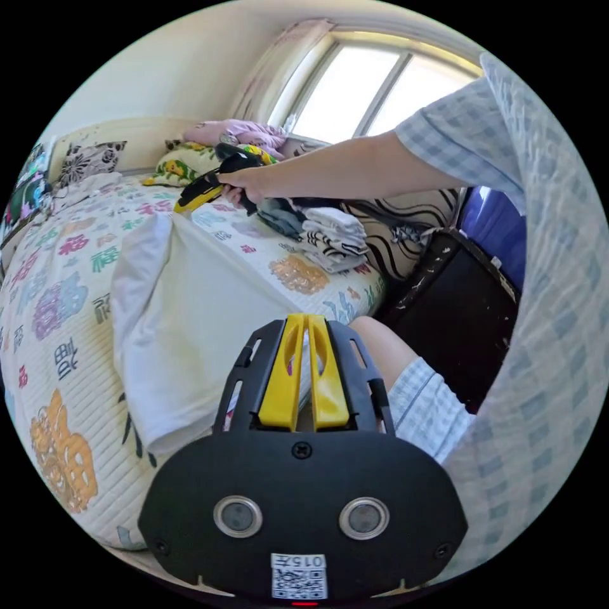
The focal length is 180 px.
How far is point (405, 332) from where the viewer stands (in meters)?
0.643

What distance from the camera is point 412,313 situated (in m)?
0.621

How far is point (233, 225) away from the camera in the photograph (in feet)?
2.200

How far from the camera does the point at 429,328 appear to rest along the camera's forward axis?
568mm

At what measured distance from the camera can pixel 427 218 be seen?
728mm

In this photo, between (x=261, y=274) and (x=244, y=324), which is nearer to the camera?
(x=244, y=324)

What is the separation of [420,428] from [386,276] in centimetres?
87.2

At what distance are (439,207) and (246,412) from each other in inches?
42.73

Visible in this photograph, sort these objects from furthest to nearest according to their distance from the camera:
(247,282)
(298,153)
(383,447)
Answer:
1. (298,153)
2. (247,282)
3. (383,447)

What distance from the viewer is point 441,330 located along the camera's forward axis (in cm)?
53.5

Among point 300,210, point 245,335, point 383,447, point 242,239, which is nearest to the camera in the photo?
point 383,447

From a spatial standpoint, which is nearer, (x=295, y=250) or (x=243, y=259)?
(x=243, y=259)

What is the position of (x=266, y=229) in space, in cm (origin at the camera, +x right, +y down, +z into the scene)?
(-18.4, -37.1, 75.7)

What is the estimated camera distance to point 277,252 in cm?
62.2

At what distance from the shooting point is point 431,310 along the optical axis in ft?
1.848

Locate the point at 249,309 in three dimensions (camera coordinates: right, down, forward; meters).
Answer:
(-0.124, -0.002, 0.379)

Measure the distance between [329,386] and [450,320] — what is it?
2.170ft

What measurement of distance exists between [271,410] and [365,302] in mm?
650

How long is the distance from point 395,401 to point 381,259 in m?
0.823

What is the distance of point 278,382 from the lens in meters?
0.075

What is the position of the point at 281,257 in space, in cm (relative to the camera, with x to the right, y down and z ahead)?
(-8.8, -18.6, 60.7)

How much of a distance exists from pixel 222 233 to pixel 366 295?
60.8 centimetres

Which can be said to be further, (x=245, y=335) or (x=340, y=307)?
(x=340, y=307)
